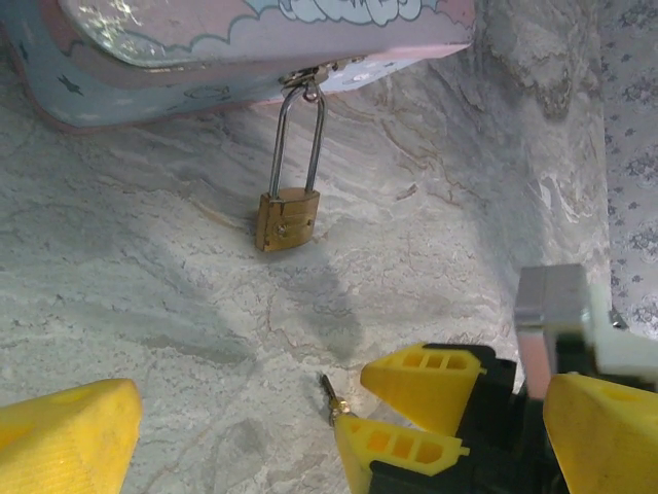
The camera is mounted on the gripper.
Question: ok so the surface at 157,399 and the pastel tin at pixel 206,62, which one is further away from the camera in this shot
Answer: The surface at 157,399

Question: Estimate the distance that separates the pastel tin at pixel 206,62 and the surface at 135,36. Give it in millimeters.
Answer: 17 millimeters

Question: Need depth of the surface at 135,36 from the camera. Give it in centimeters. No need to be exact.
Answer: 9 centimeters

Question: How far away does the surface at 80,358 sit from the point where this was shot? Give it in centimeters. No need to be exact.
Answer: 14 centimeters

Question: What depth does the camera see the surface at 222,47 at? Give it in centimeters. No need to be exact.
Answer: 10 centimeters

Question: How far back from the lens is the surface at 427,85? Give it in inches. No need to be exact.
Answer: 11 inches

